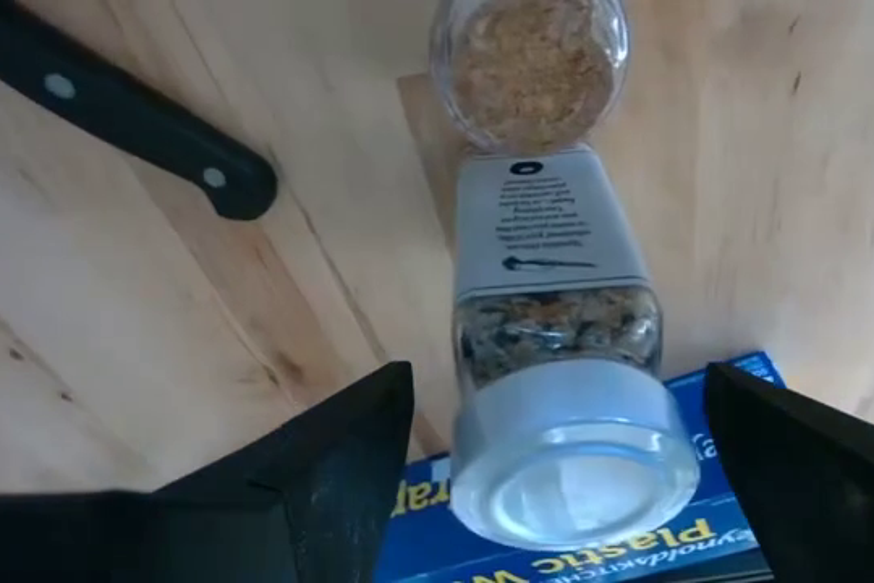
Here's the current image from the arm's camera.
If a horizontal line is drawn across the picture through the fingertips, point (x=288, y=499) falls below it.
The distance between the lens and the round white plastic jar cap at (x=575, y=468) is 85 millimeters.
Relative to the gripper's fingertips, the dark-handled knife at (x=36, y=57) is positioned 127 millimeters to the left, 65 millimeters up and 44 millimeters forward.
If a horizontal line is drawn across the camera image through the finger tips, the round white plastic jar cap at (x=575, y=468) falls below it.
